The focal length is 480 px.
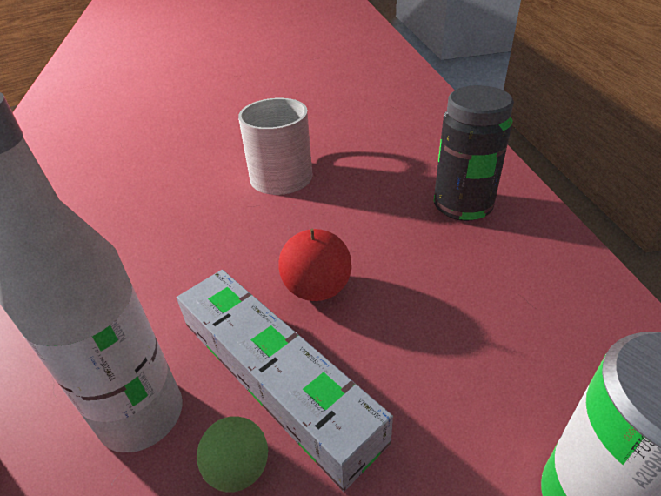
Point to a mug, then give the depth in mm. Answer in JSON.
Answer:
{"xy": [277, 146], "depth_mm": 500}

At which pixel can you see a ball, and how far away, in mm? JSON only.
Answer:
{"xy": [232, 453], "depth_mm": 275}

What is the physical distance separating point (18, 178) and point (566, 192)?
1.612 metres

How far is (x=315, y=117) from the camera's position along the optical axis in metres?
0.679

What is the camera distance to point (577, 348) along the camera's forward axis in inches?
14.45

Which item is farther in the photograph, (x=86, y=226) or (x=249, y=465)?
(x=249, y=465)

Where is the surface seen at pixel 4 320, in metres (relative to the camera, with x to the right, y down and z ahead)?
(-0.283, 0.063, 0.414)

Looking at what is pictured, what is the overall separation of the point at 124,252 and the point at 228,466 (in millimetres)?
277

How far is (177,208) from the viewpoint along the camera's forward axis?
0.529 m

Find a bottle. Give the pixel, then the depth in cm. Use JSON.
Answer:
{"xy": [70, 292], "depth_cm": 23.1}

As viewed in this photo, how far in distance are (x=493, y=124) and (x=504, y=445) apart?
10.12 inches

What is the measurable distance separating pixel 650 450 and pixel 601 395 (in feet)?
0.088

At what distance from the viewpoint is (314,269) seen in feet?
1.239

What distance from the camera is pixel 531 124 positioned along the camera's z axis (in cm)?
175.3

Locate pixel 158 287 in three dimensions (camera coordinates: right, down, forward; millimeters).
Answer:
(-157, 36, 437)

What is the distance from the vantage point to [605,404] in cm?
21.1

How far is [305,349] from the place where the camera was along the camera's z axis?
0.332 meters

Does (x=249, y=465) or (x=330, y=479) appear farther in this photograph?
(x=330, y=479)

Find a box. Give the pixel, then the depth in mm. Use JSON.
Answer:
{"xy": [289, 378], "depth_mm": 314}

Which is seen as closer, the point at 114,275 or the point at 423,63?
the point at 114,275

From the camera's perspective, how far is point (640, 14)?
1208mm
